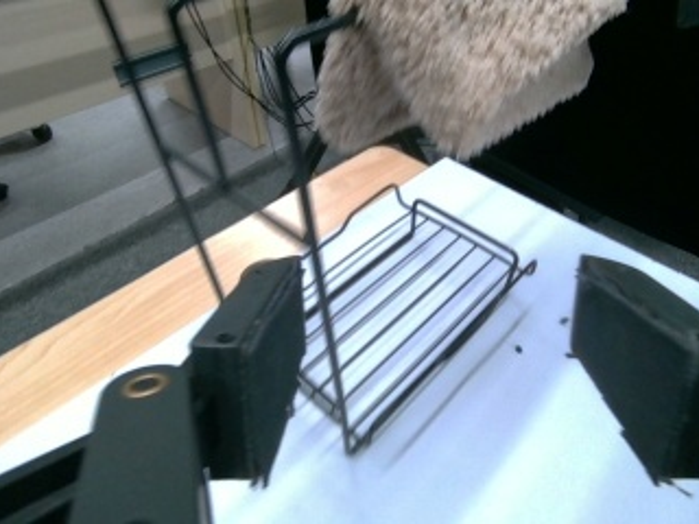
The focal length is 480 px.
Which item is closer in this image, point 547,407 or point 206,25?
point 547,407

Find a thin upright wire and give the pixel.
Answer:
(309, 252)

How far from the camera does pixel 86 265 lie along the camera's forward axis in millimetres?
1324

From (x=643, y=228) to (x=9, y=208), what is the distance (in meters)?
1.833

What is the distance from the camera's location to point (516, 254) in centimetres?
39.9

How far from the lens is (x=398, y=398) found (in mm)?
337

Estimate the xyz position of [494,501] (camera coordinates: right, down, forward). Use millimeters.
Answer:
(90, 148, 285)

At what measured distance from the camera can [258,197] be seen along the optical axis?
151.0 centimetres

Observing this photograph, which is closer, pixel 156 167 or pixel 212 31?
pixel 212 31

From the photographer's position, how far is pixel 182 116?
188.1cm

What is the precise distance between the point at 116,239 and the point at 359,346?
1.226 meters

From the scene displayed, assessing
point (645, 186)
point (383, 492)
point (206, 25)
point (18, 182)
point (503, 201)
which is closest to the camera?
point (383, 492)

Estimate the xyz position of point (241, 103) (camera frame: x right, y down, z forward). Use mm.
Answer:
(-358, -532, 1626)

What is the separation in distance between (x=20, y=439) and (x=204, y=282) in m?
0.175

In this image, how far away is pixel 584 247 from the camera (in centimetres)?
43.7

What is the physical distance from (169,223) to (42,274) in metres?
0.336

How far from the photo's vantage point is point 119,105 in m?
1.945

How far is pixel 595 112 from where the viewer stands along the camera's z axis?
1137 millimetres
